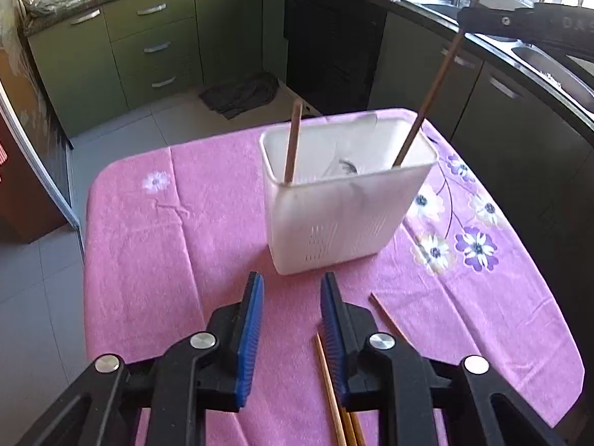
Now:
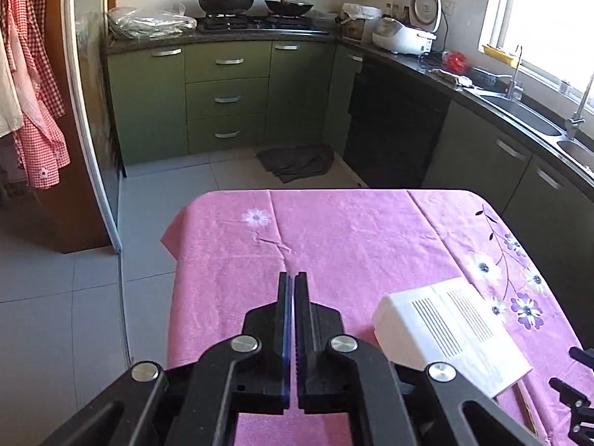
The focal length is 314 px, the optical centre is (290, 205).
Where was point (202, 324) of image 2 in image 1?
[108, 310]
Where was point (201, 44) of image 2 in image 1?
out of view
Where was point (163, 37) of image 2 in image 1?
[80, 3]
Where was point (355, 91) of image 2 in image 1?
[288, 14]
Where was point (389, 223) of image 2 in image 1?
hidden
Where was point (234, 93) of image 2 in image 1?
[163, 40]
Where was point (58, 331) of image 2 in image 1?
[39, 323]
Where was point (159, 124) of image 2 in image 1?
[93, 89]
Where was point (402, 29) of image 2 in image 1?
out of view
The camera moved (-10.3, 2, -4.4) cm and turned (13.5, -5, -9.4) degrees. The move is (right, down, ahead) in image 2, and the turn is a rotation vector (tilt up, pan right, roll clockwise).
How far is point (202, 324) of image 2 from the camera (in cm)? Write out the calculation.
In image 1: (108, 310)
Lens distortion: too large to triangulate
Depth by eye ≈ 32.8 cm
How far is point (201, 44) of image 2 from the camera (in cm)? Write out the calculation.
In image 1: out of view, so can't triangulate
Depth by eye ≈ 137.9 cm
